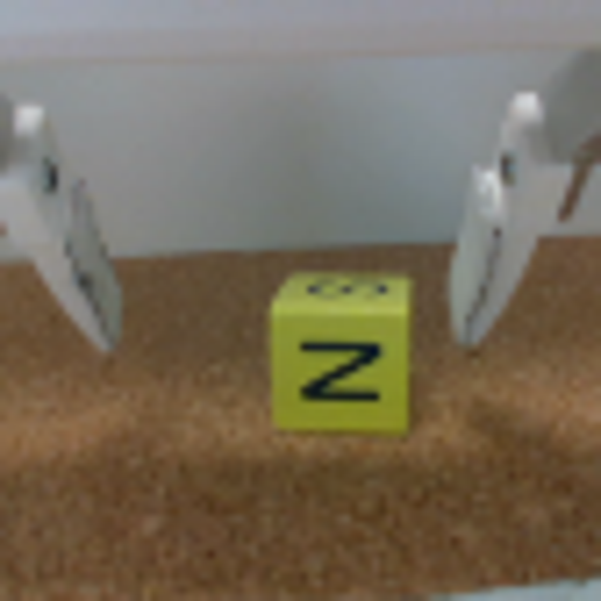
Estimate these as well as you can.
Find the real distance, not the image one, between the yellow block at (347, 354) and point (468, 82). (Unit: cm) Answer in JSON. Answer: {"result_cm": 26.8}
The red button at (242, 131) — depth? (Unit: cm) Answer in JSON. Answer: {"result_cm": null}
Is point (96, 175) farther from the camera than point (218, 511), or is it the other way around? Answer in JSON. Answer: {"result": "point (96, 175)"}
